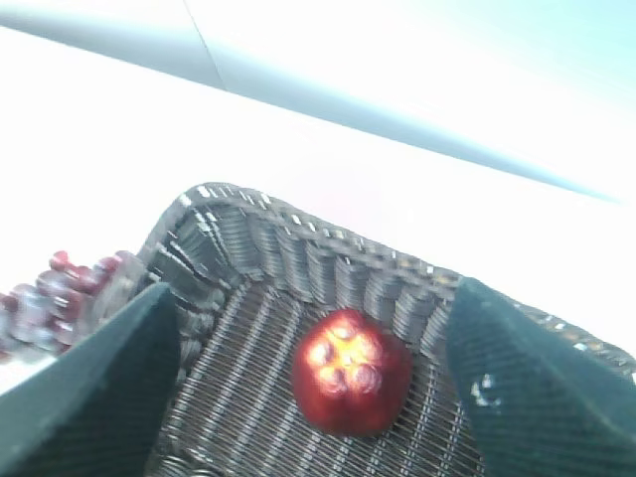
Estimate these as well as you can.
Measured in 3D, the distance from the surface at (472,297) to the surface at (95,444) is eight centimetres.
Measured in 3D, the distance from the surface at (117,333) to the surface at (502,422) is eight centimetres.
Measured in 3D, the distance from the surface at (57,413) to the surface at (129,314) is three centimetres.
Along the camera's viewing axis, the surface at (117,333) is nine centimetres out.
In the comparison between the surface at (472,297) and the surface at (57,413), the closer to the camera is the surface at (57,413).
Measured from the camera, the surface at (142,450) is ten centimetres away.
